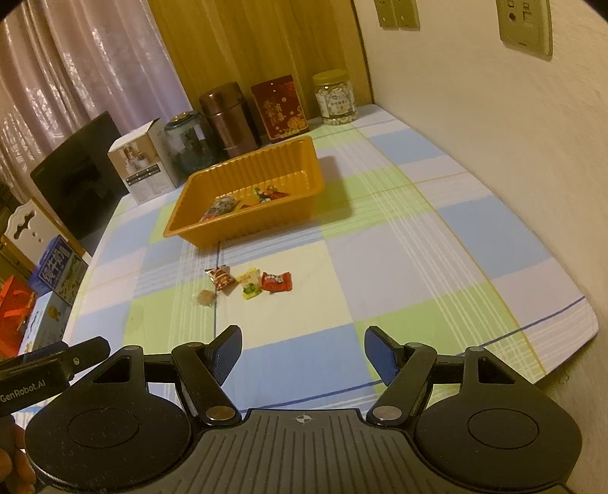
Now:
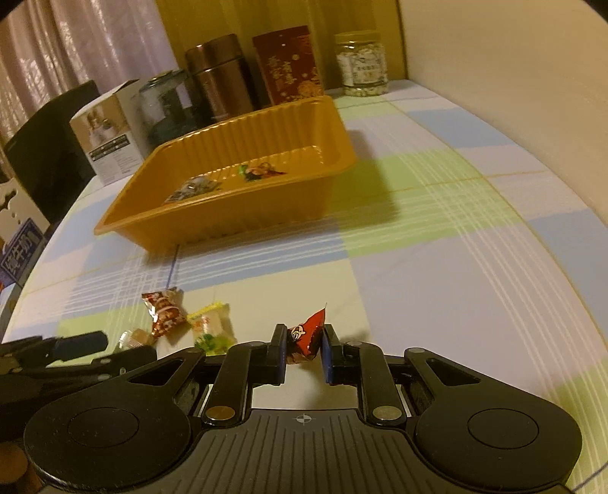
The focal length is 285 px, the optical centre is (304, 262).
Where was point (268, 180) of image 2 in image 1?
[275, 201]
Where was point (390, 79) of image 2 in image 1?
[360, 106]
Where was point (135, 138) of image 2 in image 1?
[164, 167]
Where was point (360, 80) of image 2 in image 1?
[334, 113]
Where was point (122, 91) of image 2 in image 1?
[151, 130]
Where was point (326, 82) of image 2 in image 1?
[309, 114]
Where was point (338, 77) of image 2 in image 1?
[318, 109]
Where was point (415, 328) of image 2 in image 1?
[358, 270]
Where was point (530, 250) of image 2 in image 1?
[434, 226]
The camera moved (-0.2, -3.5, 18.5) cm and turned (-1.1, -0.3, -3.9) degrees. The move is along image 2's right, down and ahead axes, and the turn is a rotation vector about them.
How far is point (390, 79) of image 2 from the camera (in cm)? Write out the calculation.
Same point in image 1: (360, 106)
Lens distortion: too large to triangulate
Depth by eye: about 55.1 cm
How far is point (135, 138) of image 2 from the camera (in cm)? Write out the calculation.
Same point in image 1: (164, 167)
Lens distortion: too large to triangulate
Depth by eye: about 44.9 cm
